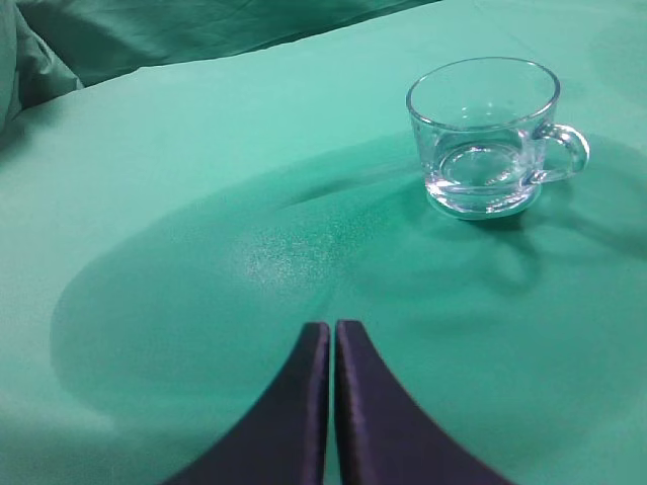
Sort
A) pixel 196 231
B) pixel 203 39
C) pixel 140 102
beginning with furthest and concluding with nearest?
pixel 203 39
pixel 140 102
pixel 196 231

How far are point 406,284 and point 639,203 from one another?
148 millimetres

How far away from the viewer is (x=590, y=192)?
315 millimetres

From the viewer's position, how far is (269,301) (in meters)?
0.306

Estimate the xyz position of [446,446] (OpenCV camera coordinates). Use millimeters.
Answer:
(17, 28, 71)

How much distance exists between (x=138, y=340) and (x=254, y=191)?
0.144 meters

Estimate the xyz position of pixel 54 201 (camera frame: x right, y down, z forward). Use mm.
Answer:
(-238, -36, 443)

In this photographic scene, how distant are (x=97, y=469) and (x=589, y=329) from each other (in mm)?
248

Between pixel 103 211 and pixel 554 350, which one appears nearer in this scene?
pixel 554 350

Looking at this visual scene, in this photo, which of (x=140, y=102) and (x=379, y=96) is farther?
(x=140, y=102)

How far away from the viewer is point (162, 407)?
0.866 feet

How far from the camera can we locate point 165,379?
0.911 feet

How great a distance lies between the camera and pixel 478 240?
30.6 cm

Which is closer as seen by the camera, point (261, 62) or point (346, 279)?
point (346, 279)

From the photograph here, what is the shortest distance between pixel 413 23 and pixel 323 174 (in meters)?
0.285

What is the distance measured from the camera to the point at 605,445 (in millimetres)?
208

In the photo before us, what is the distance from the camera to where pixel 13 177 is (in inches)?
19.22

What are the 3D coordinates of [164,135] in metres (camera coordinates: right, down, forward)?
(-0.158, -0.107, 0.494)

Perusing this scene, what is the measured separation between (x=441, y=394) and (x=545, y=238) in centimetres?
11.9

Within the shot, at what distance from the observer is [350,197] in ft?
1.191

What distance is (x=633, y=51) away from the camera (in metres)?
0.431

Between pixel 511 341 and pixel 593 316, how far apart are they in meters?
0.043

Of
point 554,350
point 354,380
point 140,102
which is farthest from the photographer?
point 140,102
